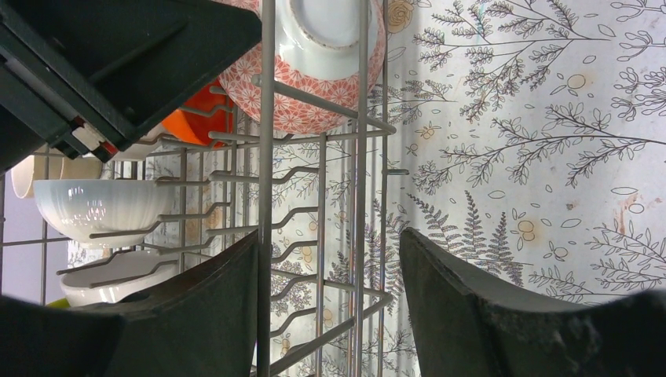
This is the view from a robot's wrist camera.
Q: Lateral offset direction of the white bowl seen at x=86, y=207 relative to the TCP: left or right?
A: Left.
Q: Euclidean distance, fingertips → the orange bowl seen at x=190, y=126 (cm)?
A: 17.2 cm.
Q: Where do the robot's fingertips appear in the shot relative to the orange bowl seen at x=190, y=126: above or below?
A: Below.
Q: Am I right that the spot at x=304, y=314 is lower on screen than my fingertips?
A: Yes.
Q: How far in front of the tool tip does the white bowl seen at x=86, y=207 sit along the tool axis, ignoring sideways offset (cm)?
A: 8.8 cm.
